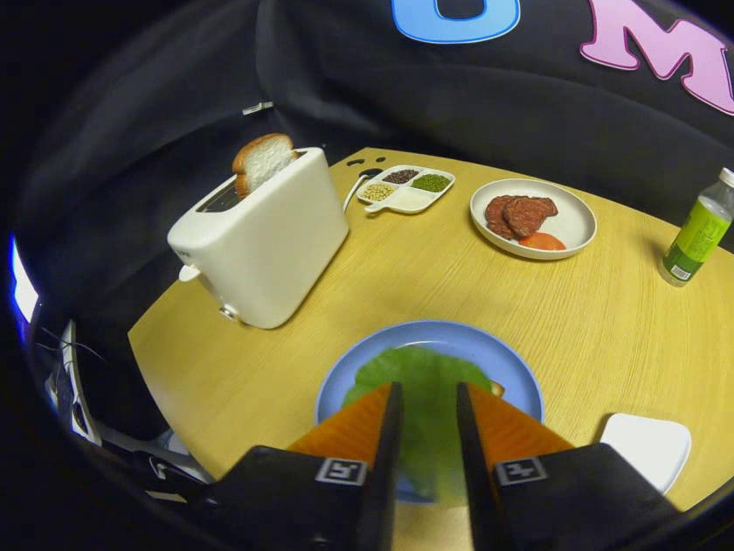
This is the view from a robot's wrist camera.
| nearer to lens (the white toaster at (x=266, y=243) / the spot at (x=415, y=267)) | the white toaster at (x=266, y=243) |
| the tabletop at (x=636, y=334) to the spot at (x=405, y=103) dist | 28.2in |
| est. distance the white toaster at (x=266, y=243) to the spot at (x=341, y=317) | 5.3in |
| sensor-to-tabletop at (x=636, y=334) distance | 8.6in |
